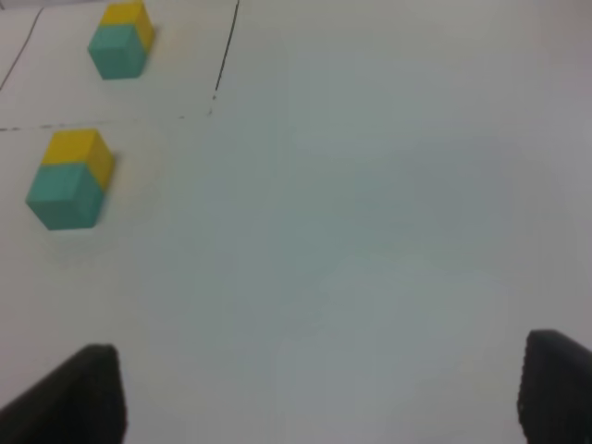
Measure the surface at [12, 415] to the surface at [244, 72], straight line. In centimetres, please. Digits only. 52.0
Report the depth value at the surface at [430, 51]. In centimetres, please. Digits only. 56.1
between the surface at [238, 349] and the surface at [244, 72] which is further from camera surface at [244, 72]
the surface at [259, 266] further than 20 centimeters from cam yes
